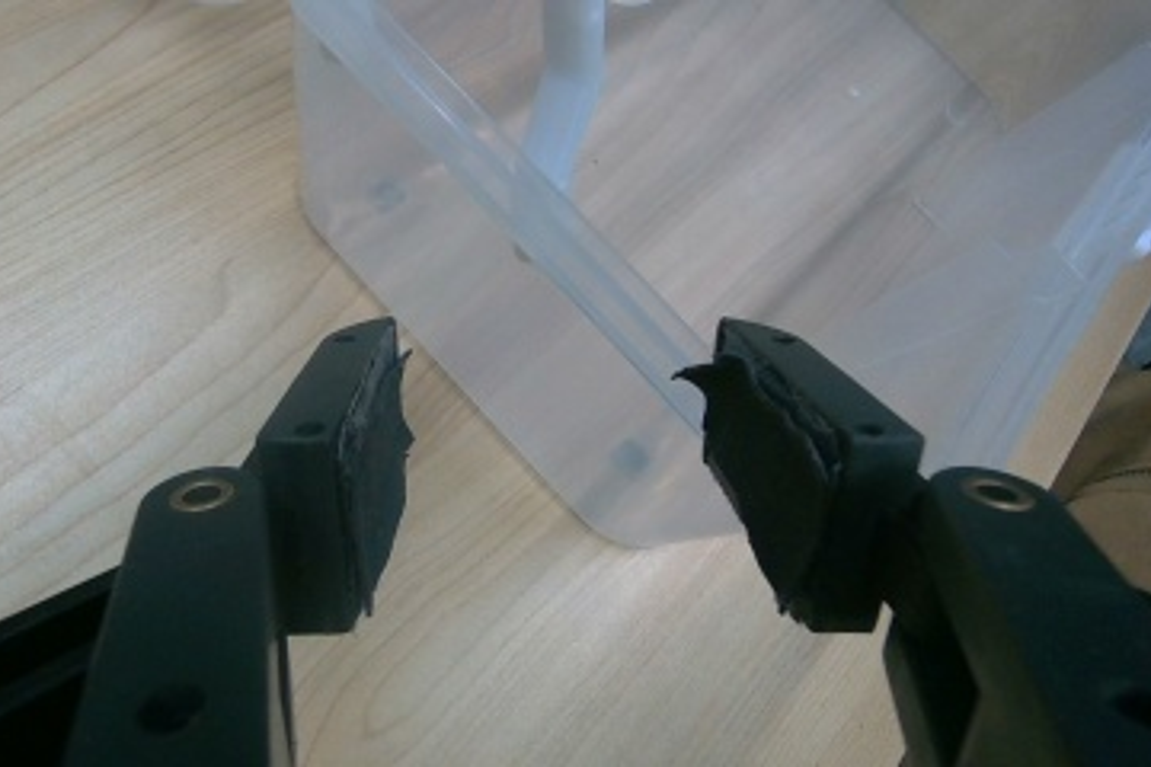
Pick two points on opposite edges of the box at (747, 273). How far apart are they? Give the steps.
True size ≈ 19.4 cm
Opposite edges: (359, 273), (1114, 273)
Size in the image = 1114 - 359 = 755 px
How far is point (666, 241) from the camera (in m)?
0.258
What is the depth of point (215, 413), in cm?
19.7
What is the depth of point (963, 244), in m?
0.303
